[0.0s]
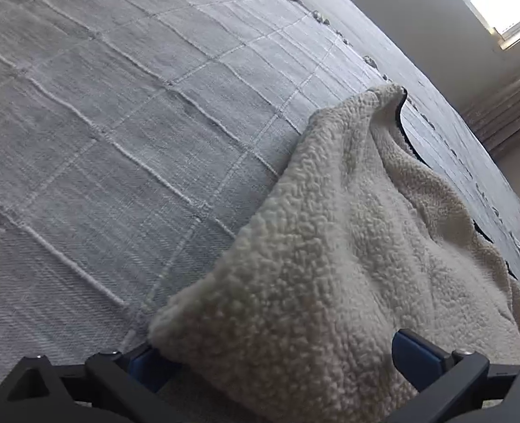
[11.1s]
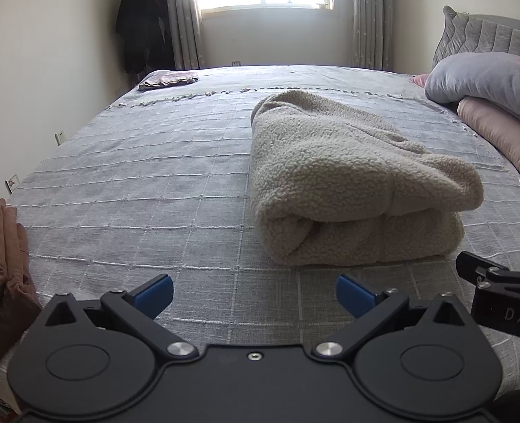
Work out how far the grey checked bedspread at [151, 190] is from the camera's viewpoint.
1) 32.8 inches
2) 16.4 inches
2) 16.4 inches
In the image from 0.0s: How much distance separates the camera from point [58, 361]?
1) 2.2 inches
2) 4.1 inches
2) 4.1 inches
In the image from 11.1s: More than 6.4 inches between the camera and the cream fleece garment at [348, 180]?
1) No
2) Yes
2) Yes
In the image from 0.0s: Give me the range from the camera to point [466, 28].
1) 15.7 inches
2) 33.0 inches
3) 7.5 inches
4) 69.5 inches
4) 69.5 inches
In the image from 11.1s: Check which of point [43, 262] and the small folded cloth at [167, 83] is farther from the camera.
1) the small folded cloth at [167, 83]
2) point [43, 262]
1) the small folded cloth at [167, 83]
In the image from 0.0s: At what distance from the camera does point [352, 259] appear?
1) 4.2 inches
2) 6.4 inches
2) 6.4 inches
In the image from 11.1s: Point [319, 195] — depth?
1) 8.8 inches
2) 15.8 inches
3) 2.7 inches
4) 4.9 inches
1) 8.8 inches
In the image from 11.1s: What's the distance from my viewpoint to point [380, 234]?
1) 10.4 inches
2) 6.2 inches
1) 10.4 inches
